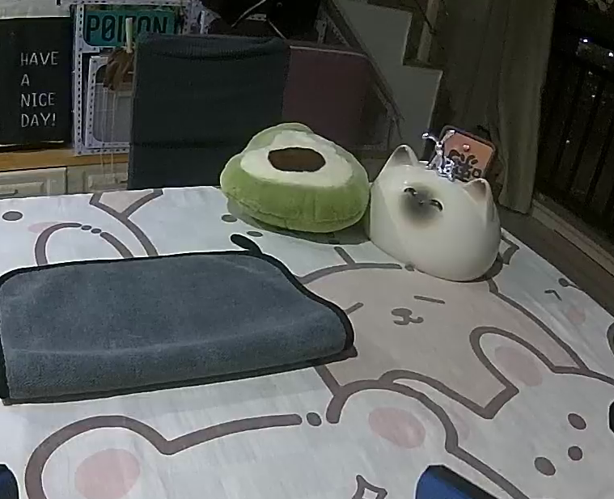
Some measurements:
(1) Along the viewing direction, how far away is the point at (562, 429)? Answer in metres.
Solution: 0.50
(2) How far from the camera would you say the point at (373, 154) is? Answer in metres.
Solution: 2.74
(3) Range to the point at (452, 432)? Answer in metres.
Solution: 0.47
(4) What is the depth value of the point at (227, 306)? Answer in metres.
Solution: 0.55
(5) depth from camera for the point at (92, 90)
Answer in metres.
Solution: 2.05
